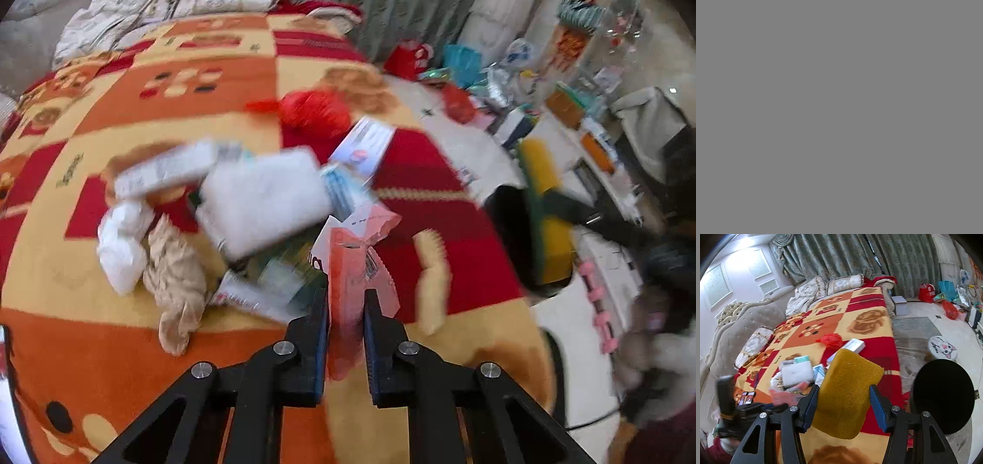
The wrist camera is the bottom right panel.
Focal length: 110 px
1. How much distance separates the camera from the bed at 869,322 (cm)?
40.6 centimetres, roughly.
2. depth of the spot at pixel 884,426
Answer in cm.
Roughly 6.5 centimetres.
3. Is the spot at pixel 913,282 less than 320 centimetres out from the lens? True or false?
True.
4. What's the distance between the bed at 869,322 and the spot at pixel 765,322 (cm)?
147.7 centimetres
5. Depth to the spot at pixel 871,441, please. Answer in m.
About 0.151 metres from the camera.
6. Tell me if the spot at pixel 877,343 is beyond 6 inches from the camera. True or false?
True.
